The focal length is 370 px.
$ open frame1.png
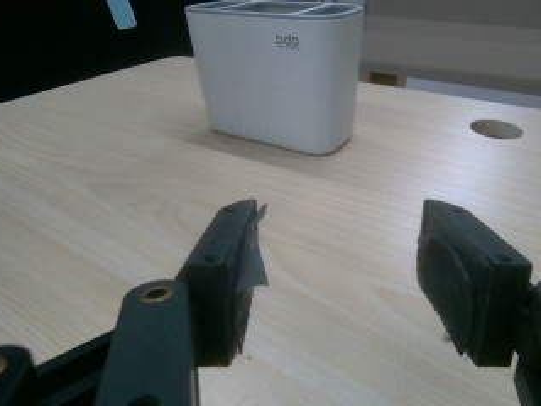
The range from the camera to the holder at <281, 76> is 29 cm.
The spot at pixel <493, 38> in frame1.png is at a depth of 128 cm.
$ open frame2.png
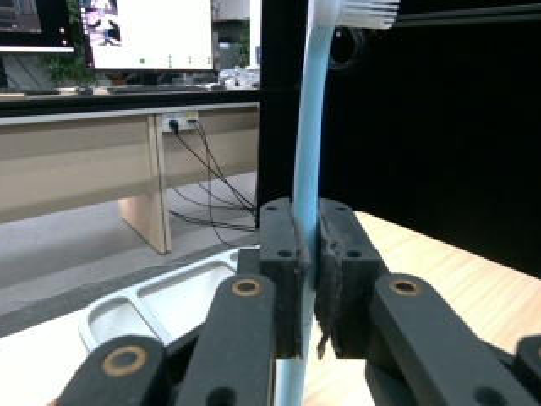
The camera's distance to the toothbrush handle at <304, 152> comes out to 9 cm.
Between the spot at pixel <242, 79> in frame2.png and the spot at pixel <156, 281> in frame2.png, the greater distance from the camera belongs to the spot at pixel <242, 79> in frame2.png.
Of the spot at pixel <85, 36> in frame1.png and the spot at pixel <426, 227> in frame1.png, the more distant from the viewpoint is the spot at pixel <85, 36> in frame1.png.
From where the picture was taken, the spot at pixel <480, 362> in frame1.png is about 7 cm away.
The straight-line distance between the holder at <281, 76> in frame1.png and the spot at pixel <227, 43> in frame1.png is 6 cm.
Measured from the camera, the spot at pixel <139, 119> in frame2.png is 150 cm away.
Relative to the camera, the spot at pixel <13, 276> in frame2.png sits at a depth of 160 cm.
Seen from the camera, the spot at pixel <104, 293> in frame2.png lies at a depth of 150 cm.
